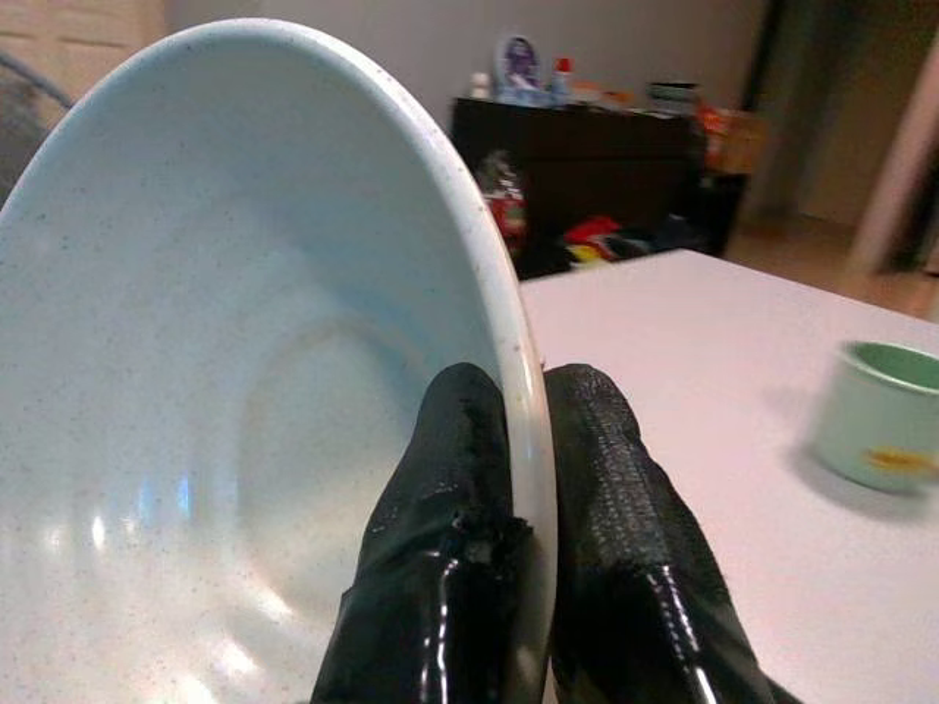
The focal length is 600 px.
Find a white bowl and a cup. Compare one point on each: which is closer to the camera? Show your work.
White bowl: at (253, 250), depth ≈ 13.7 cm
Cup: at (891, 443), depth ≈ 38.4 cm
Depths: 13.7 < 38.4
Answer: white bowl
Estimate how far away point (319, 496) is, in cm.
13.4
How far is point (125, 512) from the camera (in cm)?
15.0
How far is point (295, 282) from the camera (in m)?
0.134
